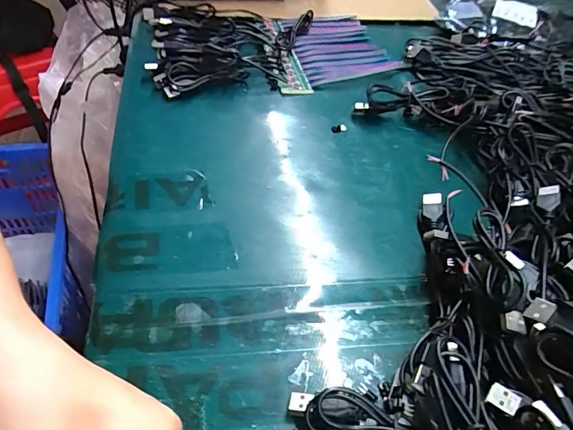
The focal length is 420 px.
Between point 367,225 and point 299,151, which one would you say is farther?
point 299,151

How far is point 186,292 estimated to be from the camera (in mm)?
255

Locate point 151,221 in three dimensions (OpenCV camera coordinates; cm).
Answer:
(-9.6, 0.5, 29.0)

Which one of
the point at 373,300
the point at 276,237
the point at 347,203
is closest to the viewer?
the point at 373,300

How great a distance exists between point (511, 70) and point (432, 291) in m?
0.302

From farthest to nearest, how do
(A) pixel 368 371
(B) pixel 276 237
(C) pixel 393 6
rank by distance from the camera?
(C) pixel 393 6
(B) pixel 276 237
(A) pixel 368 371

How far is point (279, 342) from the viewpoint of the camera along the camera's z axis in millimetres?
240

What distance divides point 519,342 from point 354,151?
0.195 metres

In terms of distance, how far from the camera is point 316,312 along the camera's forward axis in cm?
25.6

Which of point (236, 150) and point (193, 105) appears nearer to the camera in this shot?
point (236, 150)

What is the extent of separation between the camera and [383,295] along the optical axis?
0.269m

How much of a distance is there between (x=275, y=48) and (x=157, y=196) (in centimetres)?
23.5

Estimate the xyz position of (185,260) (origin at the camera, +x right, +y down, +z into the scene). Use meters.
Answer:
(-0.067, 0.030, 0.271)

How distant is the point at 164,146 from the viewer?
34.9cm

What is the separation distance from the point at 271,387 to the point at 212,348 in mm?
39

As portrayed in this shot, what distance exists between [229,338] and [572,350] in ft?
0.555

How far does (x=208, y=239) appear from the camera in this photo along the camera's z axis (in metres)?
0.287

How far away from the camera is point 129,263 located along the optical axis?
0.263m

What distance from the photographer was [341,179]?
0.345 meters

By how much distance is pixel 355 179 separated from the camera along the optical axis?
34.4 cm

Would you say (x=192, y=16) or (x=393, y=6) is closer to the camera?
(x=192, y=16)

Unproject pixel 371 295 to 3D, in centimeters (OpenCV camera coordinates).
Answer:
(5.3, 5.1, 26.9)

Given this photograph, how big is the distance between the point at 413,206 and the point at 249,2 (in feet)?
1.139
